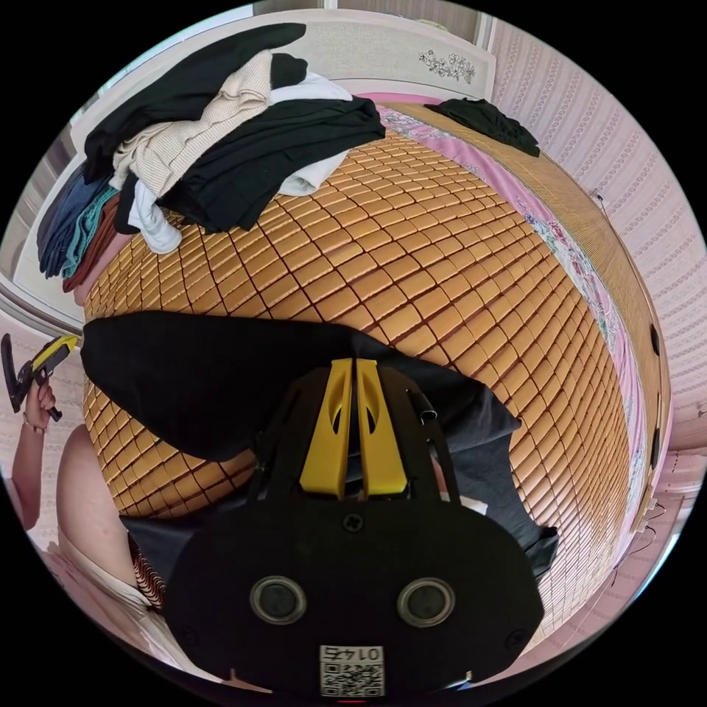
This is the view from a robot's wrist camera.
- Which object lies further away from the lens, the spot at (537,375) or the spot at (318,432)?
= spot at (537,375)
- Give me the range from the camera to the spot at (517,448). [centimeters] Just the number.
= 14.8
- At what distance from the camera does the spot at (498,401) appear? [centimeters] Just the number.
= 15.2
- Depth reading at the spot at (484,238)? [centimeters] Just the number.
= 19.6
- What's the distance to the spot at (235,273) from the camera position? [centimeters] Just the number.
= 17.5
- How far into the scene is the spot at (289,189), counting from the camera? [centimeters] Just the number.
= 18.9
